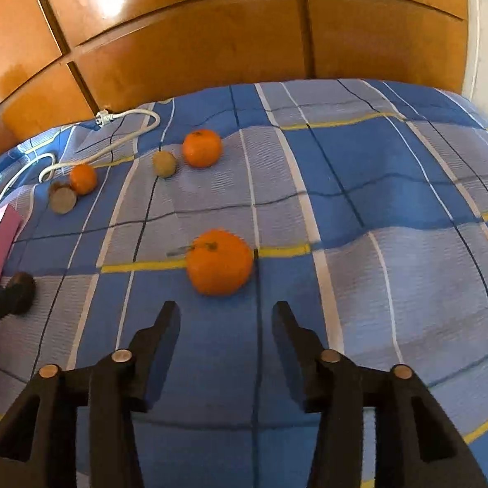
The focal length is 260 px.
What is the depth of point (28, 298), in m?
0.17
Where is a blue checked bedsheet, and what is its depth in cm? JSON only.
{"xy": [396, 281], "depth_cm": 12.4}
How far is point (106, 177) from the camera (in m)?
0.28
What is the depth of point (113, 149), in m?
0.29
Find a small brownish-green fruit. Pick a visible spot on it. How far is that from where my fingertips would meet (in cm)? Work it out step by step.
Where the fingertips would meet: pixel (227, 309), depth: about 12.9 cm
Small brownish-green fruit: pixel (164, 163), depth: about 23.4 cm
Ahead = object depth - fingertip depth = 23.4 - 12.9 = 10.5 cm
Right of the fingertips: about -6.0 cm
Down from the fingertips: about -10.9 cm
Total distance = sqrt(ahead^2 + right^2 + down^2) = sqrt(10.5^2 + (-6.0)^2 + (-10.9)^2) = 16.3 cm
